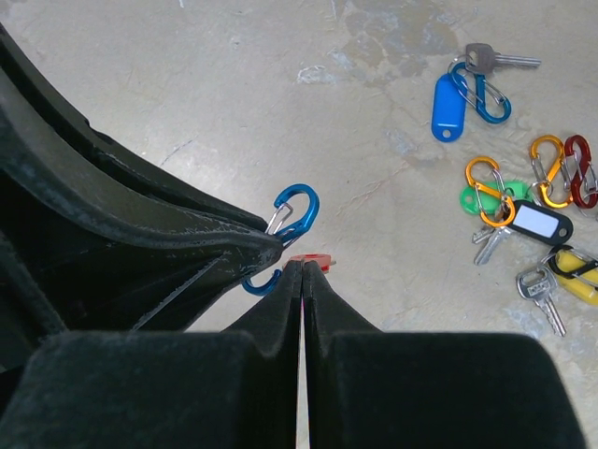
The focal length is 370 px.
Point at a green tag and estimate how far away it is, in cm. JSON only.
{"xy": [518, 189], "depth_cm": 25.5}
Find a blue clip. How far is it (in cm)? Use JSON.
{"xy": [293, 231], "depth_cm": 15.2}
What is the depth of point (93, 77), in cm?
27.8
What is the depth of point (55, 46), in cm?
28.0
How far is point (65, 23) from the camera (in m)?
0.279
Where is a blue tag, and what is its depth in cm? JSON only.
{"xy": [449, 102], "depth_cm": 25.8}
